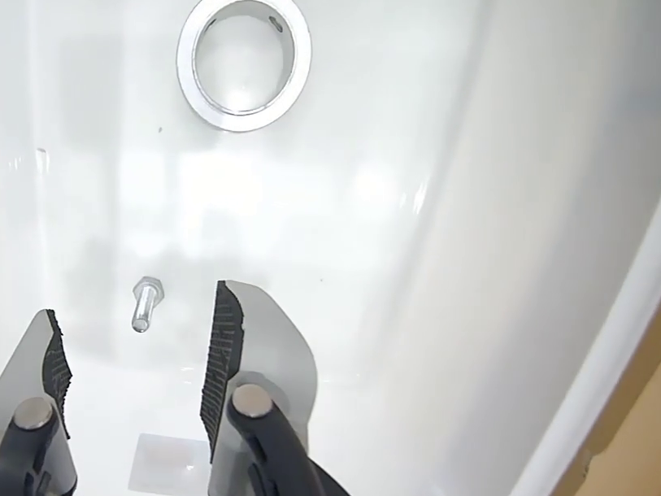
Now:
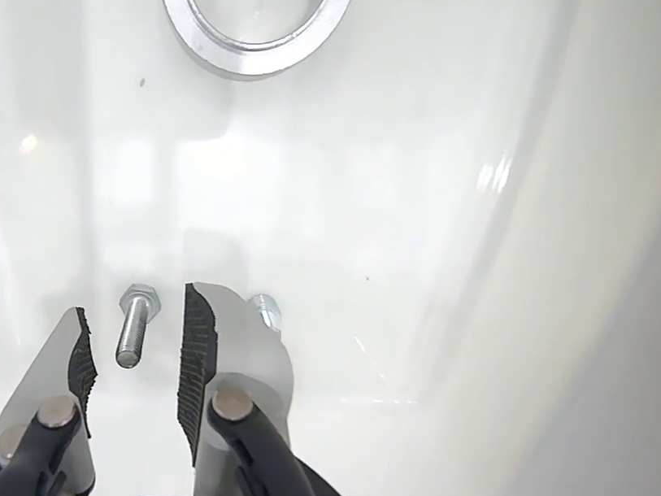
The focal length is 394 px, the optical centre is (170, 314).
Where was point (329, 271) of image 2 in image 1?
[292, 272]
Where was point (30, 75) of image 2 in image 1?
[80, 120]
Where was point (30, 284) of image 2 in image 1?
[64, 273]
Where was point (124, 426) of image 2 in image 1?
[129, 394]
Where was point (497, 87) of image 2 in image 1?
[411, 143]
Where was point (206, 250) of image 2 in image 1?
[201, 252]
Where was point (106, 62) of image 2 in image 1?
[136, 114]
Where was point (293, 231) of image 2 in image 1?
[266, 240]
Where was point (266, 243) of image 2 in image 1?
[245, 249]
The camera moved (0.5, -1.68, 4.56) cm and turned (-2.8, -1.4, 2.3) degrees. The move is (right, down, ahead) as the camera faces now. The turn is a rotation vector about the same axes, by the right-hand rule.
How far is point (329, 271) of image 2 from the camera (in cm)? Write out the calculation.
Same point in image 1: (292, 272)
Lens distortion: small
Corrected for the turn = (292, 272) rotated by (2.8, 1.4, -2.3) degrees = (301, 247)
Shift in x = 301 - 329 = -28 px
Pixels from centre = 301 - 170 = 131 px
Depth = (focal length * move right - pixels from centre * move ahead) / shift = (394 * 0.5 - 131 * 4.56) / (-28) = (197 - 597.36) / (-28) = -400.36 / (-28) = 14.3 cm
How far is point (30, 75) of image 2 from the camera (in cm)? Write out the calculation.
Same point in image 1: (80, 120)
Lens distortion: small
Corrected for the turn = (80, 120) rotated by (2.8, 1.4, -2.3) degrees = (80, 100)
Shift in x = 80 - 30 = 50 px
Pixels from centre = 80 - 170 = -90 px
Depth = (focal length * move right - pixels from centre * move ahead) / shift = (394 * 0.5 - (-90) * 4.56) / 50 = (197 - (-410.4)) / 50 = 607.4 / 50 = 12.1 cm
